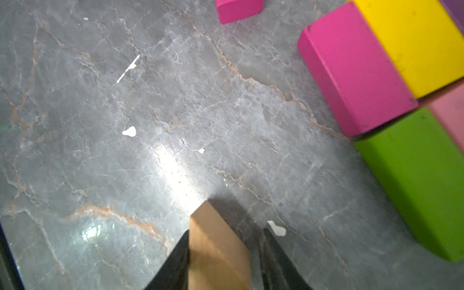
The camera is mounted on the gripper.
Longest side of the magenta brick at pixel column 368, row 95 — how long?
Approx. 5.9 centimetres
